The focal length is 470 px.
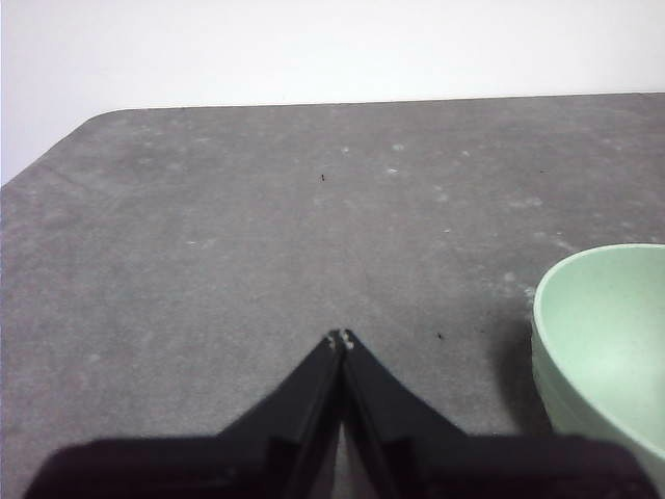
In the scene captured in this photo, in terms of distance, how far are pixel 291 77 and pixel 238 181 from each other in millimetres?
303

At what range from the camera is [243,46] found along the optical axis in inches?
28.15

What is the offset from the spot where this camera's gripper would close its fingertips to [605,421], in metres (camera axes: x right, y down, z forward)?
(0.093, 0.033, 0.033)

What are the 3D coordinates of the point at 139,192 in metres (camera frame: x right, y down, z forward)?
(-0.211, -0.060, 0.498)

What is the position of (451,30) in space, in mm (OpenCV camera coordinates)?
(169, -335, 723)

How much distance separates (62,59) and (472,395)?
74.7 centimetres

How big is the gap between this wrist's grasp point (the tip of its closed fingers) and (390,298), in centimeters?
21.0

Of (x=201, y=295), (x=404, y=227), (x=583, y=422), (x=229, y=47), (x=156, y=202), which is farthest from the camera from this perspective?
(x=229, y=47)

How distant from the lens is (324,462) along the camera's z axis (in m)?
0.10

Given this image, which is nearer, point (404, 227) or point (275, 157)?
point (404, 227)

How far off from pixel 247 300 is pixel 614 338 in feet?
0.77

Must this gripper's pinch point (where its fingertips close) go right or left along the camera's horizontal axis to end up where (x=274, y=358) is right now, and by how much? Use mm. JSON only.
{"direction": "left", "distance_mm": 41}

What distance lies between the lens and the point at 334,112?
0.73 m

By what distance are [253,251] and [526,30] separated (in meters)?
0.59

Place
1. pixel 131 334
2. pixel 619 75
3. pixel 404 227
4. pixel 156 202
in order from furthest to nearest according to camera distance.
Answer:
1. pixel 619 75
2. pixel 156 202
3. pixel 404 227
4. pixel 131 334

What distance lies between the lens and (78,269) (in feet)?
1.25

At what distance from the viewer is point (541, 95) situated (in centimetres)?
78.0

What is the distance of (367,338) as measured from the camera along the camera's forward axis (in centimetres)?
30.7

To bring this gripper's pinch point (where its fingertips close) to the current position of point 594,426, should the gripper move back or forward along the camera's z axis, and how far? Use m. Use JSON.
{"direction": "forward", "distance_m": 0.039}

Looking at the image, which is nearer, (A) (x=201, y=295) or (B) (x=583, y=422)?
(B) (x=583, y=422)

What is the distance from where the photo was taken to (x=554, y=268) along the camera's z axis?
0.24 meters

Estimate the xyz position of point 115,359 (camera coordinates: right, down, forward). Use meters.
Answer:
(-0.140, 0.068, 0.295)

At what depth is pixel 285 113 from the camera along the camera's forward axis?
2.382 ft

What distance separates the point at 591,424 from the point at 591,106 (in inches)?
26.80

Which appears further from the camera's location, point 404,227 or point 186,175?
point 186,175

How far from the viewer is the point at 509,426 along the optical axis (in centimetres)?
24.9

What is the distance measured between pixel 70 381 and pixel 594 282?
0.30 m
